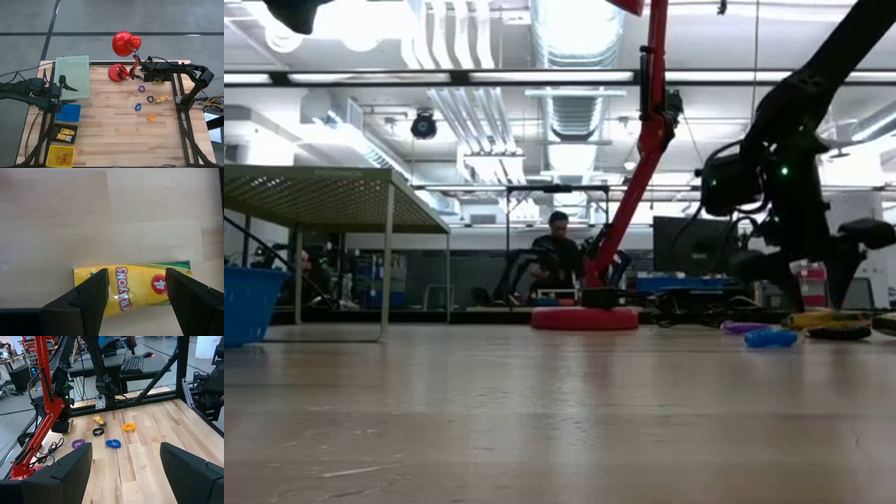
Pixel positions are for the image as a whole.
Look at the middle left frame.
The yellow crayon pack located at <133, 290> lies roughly 0.5 in from the fingertips.
